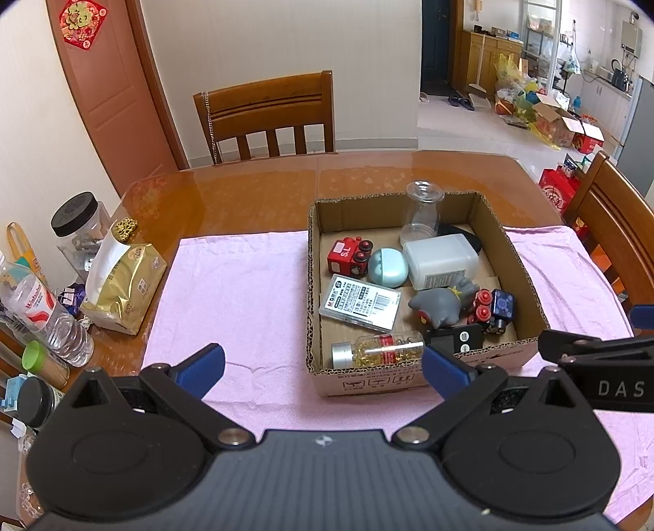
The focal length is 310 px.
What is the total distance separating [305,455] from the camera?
0.054 meters

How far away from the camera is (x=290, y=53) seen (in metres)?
1.580

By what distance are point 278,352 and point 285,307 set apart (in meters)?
0.064

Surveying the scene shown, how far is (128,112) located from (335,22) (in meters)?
1.417

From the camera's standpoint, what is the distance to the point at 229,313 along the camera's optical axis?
38.9 centimetres

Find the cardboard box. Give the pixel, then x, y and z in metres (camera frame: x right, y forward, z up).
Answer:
(313,286), at (-0.010, 0.320, -0.012)

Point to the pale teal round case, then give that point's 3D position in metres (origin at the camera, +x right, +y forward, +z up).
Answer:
(388, 268), at (0.082, 0.370, 0.008)

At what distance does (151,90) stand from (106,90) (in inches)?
17.57

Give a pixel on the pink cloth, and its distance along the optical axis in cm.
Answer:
[245, 294], 40.7 cm

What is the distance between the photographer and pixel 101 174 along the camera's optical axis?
116.4 cm

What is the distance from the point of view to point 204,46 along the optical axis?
1.473m

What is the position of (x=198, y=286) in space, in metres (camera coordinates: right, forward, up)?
(-0.183, 0.422, -0.018)

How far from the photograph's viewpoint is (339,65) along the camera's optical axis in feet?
5.438

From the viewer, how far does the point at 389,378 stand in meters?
0.268

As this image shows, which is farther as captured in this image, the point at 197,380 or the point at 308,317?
the point at 308,317

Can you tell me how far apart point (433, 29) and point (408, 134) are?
2.190 meters

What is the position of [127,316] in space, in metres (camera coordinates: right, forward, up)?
(-0.270, 0.355, -0.058)

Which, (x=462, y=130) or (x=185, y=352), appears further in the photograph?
(x=462, y=130)

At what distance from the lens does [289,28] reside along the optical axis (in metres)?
1.440

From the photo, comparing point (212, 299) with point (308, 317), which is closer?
point (308, 317)

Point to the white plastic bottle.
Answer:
[444, 262]
